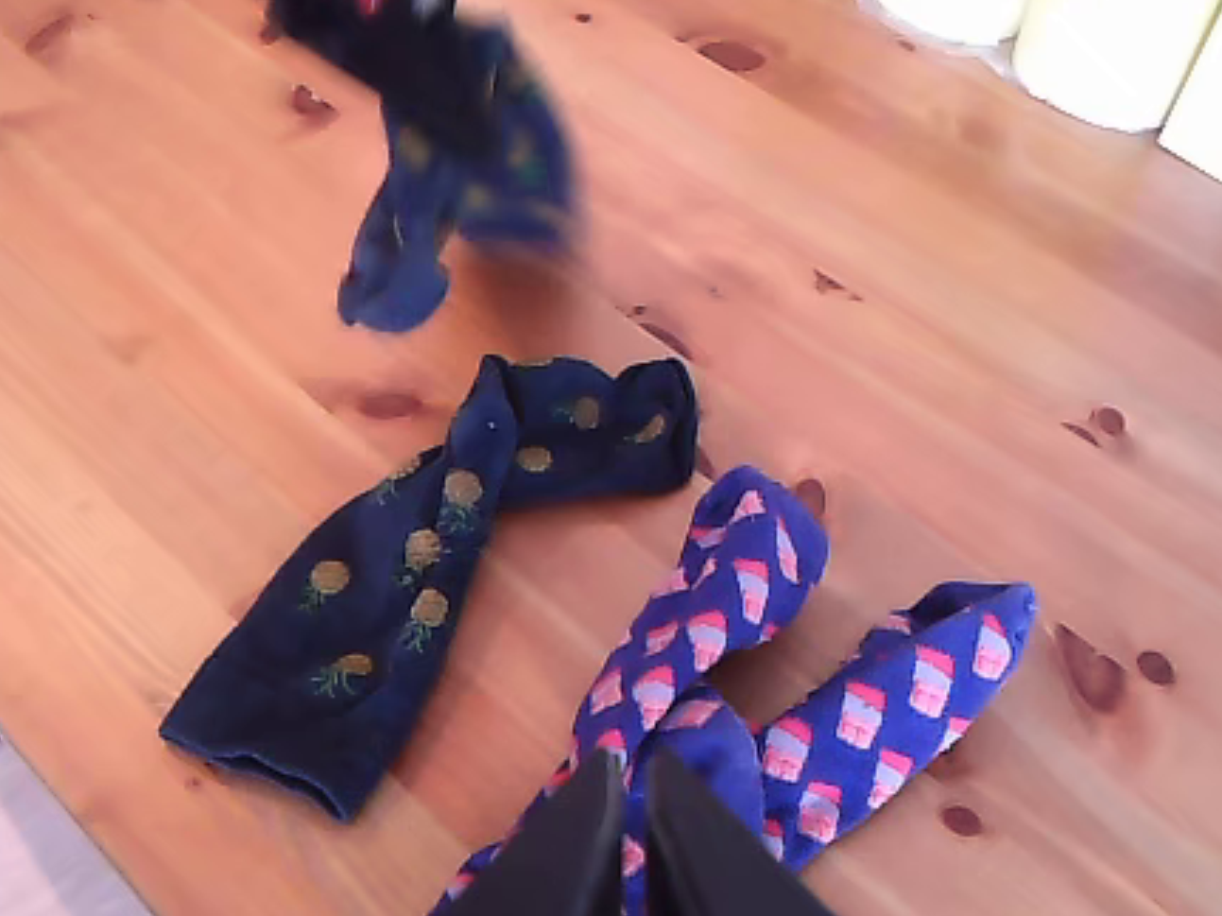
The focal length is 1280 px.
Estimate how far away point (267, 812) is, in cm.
45.0
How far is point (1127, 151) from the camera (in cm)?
70.5
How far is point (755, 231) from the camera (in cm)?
65.1
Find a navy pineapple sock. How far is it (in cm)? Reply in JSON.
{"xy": [313, 696], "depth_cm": 46.0}
